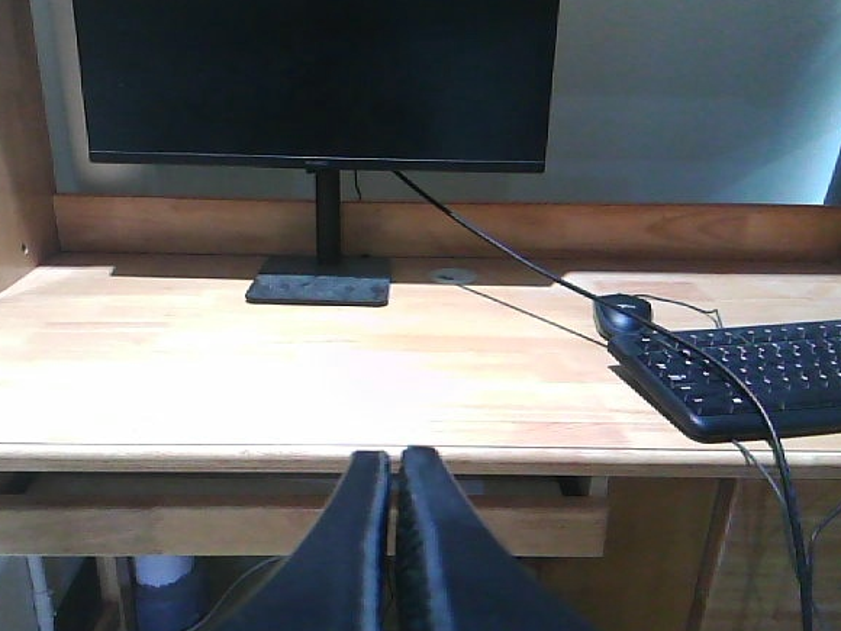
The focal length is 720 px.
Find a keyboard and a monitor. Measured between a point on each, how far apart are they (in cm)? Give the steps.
Keyboard: at (759, 376), depth ≈ 62.9 cm
Monitor: at (316, 76), depth ≈ 81.9 cm
Difference in the image plane ≈ 51.8 cm
Depth difference = 81.9 - 62.9 = 19.0 cm
Total distance = √(difference in the image plane² + depth difference²) = √(51.8² + 19.0²) = 55.2 cm
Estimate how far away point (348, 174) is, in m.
1.04
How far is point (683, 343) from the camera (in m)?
0.67
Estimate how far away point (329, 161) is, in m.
0.85
